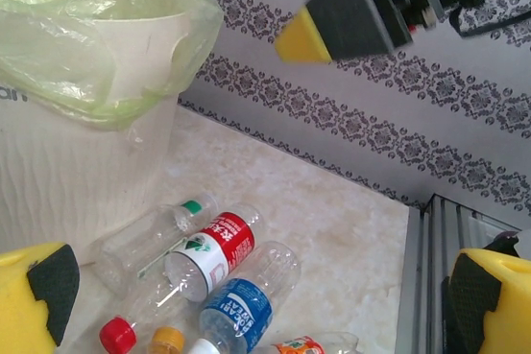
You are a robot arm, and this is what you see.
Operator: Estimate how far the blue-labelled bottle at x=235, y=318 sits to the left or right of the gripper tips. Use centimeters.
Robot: 2.5 left
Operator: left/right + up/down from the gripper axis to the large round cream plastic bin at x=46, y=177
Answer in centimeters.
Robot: 19.6 left, 11.7 down
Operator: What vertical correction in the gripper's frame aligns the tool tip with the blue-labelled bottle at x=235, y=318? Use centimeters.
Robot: 24.6 down
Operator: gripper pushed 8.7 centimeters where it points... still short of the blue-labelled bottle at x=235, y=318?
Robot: Yes
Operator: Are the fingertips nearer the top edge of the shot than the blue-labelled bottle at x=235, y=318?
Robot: Yes
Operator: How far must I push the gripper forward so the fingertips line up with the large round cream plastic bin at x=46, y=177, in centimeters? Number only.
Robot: 21.4
